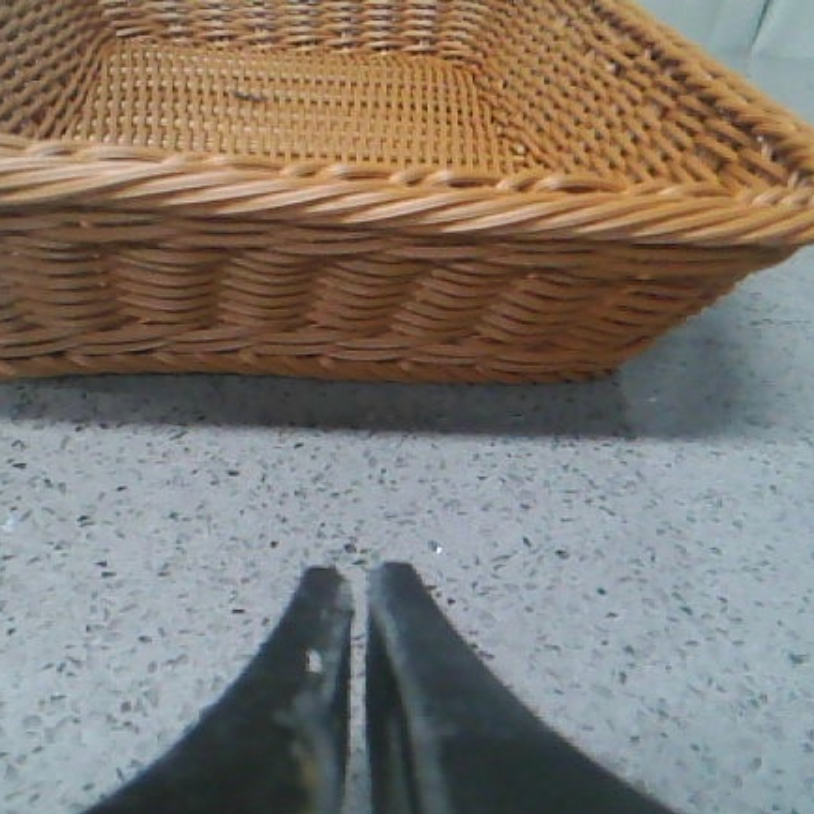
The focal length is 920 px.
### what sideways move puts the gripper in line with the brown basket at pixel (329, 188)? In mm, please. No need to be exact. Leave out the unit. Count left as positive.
+4

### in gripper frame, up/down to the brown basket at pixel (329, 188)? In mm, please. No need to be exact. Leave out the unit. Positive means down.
-51

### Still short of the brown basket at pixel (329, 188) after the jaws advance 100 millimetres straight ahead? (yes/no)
No.

